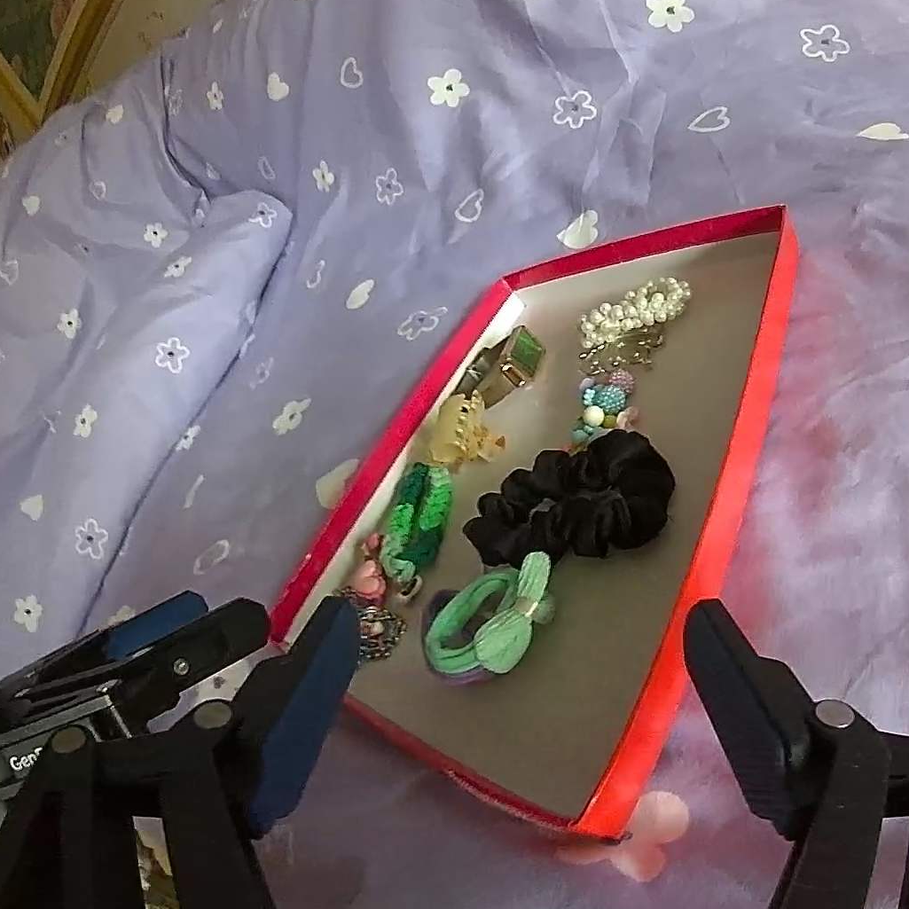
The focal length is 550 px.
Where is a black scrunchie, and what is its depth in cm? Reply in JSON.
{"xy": [601, 497], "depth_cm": 18.8}
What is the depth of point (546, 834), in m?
0.12
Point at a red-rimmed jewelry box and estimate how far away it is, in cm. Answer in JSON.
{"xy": [557, 742], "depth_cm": 15.7}
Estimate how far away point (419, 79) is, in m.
0.47
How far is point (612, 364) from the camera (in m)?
0.27
